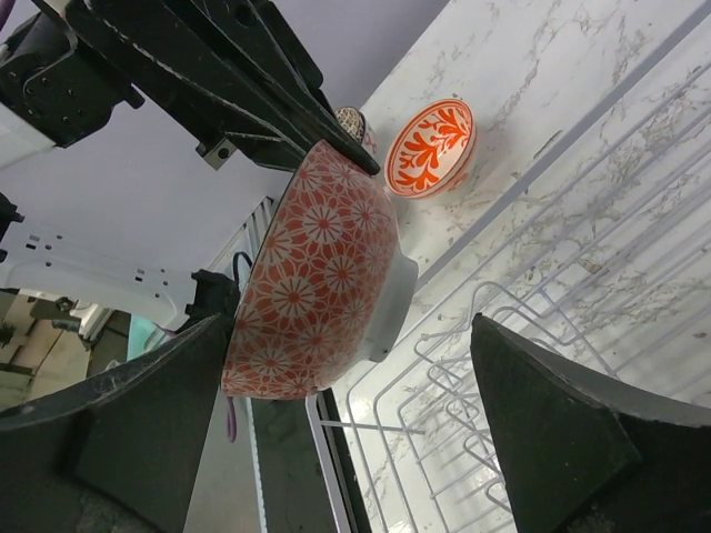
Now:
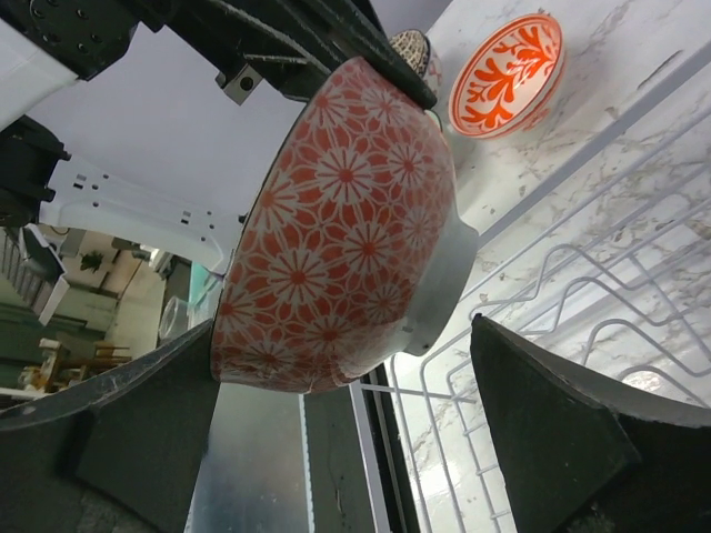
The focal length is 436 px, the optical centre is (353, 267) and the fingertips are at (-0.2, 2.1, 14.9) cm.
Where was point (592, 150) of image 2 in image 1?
[502, 205]
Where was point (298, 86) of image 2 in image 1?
[268, 156]
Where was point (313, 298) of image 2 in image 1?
[304, 312]
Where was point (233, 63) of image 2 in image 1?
[213, 137]
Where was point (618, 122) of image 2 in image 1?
[517, 184]
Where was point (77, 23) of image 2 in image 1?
[65, 100]
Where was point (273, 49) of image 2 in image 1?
[254, 129]
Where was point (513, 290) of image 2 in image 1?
[450, 326]
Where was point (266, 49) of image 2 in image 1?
[246, 129]
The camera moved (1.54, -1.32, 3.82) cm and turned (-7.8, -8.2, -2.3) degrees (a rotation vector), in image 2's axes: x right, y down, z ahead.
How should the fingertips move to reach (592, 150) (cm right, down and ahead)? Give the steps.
Same point in image 1: (502, 205)
Lens distortion: small
Without the rotation = (502, 205) rotated by (7.8, 8.2, 2.3) degrees = (586, 145)
Disparity in x = 586 − 592 = -6 px, too small to triangulate
Estimated depth ≈ 23.0 cm
Right of the camera ≈ 12.8 cm
Down from the camera ≈ -6.2 cm
Offset = (right, down, depth) − fingertips = (12.8, -6.2, 23.0) − (-0.2, 2.1, 14.9) = (13.0, -8.3, 8.1) cm
Would the fingertips close on that exact spot? no
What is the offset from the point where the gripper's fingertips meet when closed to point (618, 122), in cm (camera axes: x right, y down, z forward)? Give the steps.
Same point in image 1: (517, 184)
Lens distortion: small, but the shift is too small to rely on once the turn is undone
Estimated depth ≈ 21.9 cm
Right of the camera ≈ 13.5 cm
Down from the camera ≈ -7.4 cm
Offset = (right, down, depth) − fingertips = (13.5, -7.4, 21.9) − (-0.2, 2.1, 14.9) = (13.7, -9.5, 7.0) cm
Would the fingertips close on that exact spot? no
